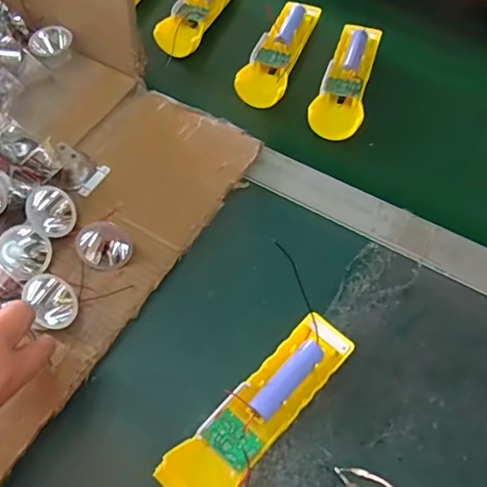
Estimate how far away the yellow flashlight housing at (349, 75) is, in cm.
52.4
